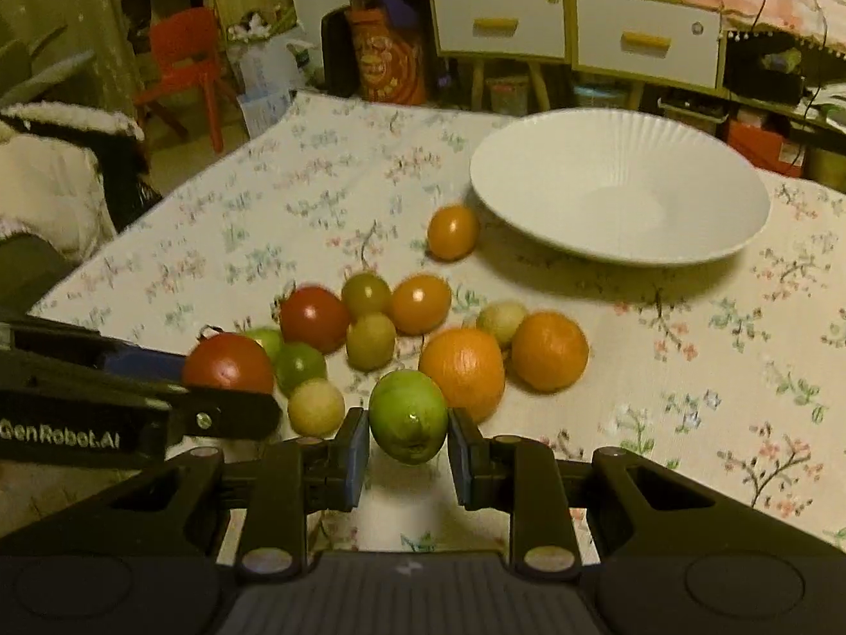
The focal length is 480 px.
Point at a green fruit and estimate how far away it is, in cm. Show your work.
Position in the image: (409, 415)
Opposite edges: (408, 370), (408, 465)
Span in the image = 465 - 370 = 95 px
Real span ~ 2.9 cm
Distance = focal length * real span / span in the image = 480 * 2.9 / 95 = 14.7 cm
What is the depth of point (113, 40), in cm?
168.1
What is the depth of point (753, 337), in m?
0.216
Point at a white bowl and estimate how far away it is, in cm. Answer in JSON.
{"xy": [620, 187], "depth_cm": 33.2}
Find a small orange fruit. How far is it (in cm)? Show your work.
Position in the image: (453, 231)
Opposite edges: (447, 206), (457, 260)
Span in the image = sqrt((457 - 447)**2 + (260 - 206)**2) = 55 px
Real span ~ 3.6 cm
Distance = focal length * real span / span in the image = 480 * 3.6 / 55 = 31.4 cm
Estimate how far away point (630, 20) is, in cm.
89.0
